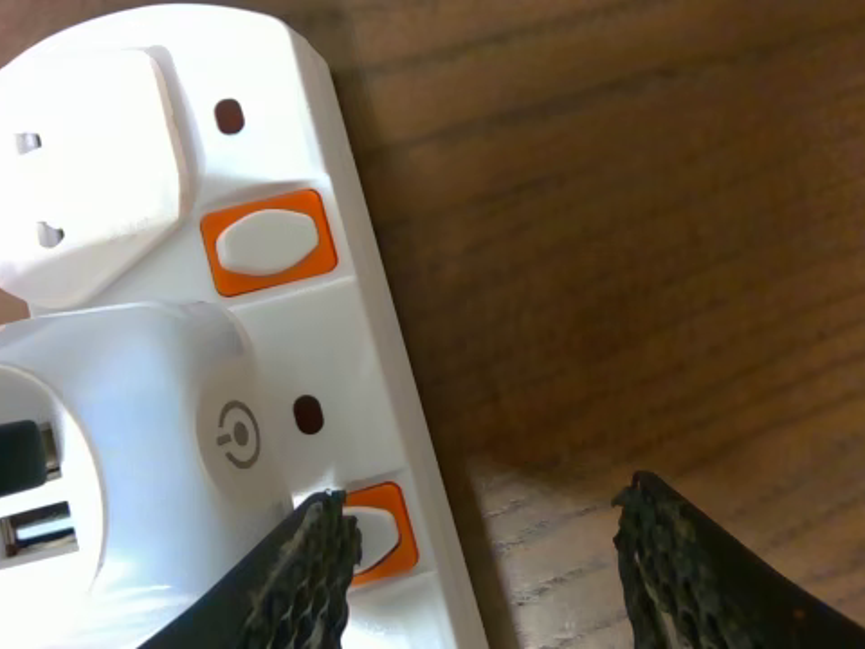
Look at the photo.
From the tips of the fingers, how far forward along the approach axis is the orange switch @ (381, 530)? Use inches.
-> 0.2 in.
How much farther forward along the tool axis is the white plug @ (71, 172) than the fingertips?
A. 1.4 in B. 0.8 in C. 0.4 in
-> A.
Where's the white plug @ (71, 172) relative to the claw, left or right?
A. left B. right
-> A.
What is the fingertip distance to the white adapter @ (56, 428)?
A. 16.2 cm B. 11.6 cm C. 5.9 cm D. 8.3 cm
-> C.
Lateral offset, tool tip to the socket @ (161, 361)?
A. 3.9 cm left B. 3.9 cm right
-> A.
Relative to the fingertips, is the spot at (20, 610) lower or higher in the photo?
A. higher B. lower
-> B.
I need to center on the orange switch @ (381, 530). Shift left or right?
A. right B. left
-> B.
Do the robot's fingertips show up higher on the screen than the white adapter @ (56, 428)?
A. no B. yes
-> A.
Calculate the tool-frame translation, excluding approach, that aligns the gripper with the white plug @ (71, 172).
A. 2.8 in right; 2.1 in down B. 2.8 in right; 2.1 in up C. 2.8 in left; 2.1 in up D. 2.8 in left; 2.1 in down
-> C.
